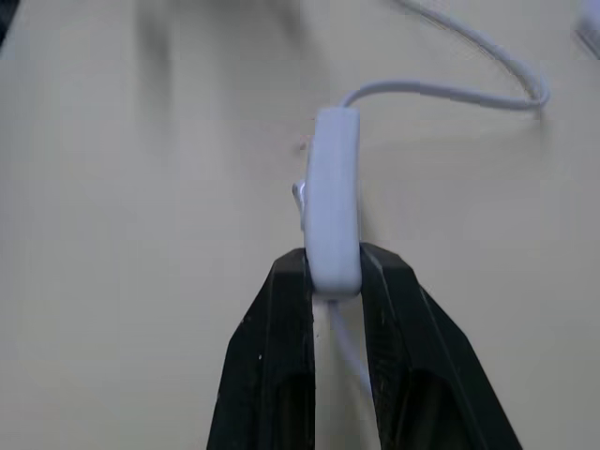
The switch at (334, 202) is at a depth of 9.5 centimetres.
The camera sees the spot at (318, 117) at a depth of 10.8 centimetres.
Seen from the camera, the spot at (478, 380) lies at a depth of 6.0 centimetres.
The z-distance from the camera to the spot at (166, 42) is 22.0 centimetres.
Relative to the camera, the spot at (28, 23) sits at a depth of 22.5 centimetres.
The switch at (334, 202) lies at a distance from the spot at (351, 194) of about 0.5 centimetres.
The spot at (472, 372) is at a depth of 6.1 centimetres.
